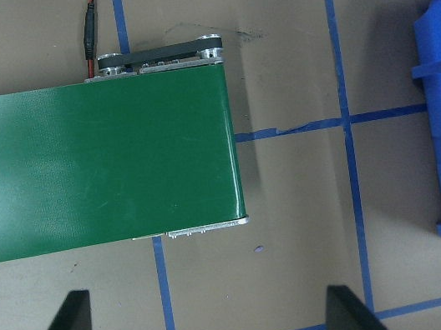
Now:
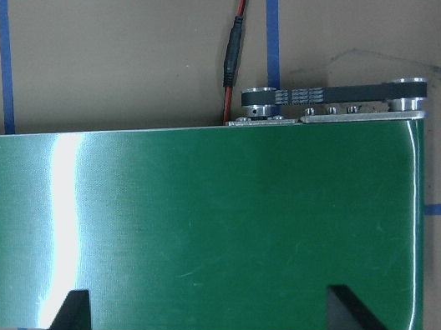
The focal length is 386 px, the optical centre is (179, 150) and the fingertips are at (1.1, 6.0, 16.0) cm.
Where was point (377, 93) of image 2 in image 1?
[189, 48]
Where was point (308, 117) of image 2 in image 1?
[143, 69]
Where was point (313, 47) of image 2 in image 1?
[151, 24]
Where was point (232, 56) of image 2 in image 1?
[89, 34]
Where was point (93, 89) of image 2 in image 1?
out of view
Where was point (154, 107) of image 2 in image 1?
[31, 80]
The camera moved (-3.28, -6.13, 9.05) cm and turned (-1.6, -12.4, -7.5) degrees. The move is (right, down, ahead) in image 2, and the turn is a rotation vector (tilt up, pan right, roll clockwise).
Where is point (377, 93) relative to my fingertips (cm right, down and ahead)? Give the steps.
Same point in image 1: (189, 48)
Lens distortion: small
With the camera's turn undone = (189, 48) rotated by (1.6, 12.4, 7.5) degrees = (289, 41)
Parallax in x = 289 − 377 = -88 px
Pixels from centre = 289 − 179 = 110 px
Depth = (focal length × move right − pixels from centre × move ahead) / parallax = (386 × (-3.28) − 110 × 9.05) / (-88) = (-1266.08 − 995.5) / (-88) = -2261.58 / (-88) = 25.7 cm
Right of the camera = (x − centre x) × depth / focal length = (377 − 179) × 25.7 / 386 = 13.2 cm
Down from the camera = (y − centre y) × depth / focal length = (93 − 150) × 25.7 / 386 = -3.8 cm
From the fingertips = (right, down, depth) − fingertips = (13.2, -3.8, 25.7) − (1.1, 6.0, 16.0) = (12.1, -9.8, 9.7) cm
Between the fingers? no
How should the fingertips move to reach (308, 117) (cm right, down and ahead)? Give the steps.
Same point in image 1: (143, 69)
Lens distortion: small
With the camera's turn undone = (143, 69) rotated by (1.6, 12.4, 7.5) degrees = (238, 59)
Parallax in x = 238 − 308 = -70 px
Pixels from centre = 238 − 179 = 59 px
Depth = (focal length × move right − pixels from centre × move ahead) / parallax = (386 × (-3.28) − 59 × 9.05) / (-70) = (-1266.08 − 533.95) / (-70) = -1800.03 / (-70) = 25.7 cm
Right of the camera = (x − centre x) × depth / focal length = (308 − 179) × 25.7 / 386 = 8.6 cm
Down from the camera = (y − centre y) × depth / focal length = (117 − 150) × 25.7 / 386 = -2.2 cm
From the fingertips = (right, down, depth) − fingertips = (8.6, -2.2, 25.7) − (1.1, 6.0, 16.0) = (7.5, -8.2, 9.7) cm
Between the fingers? no
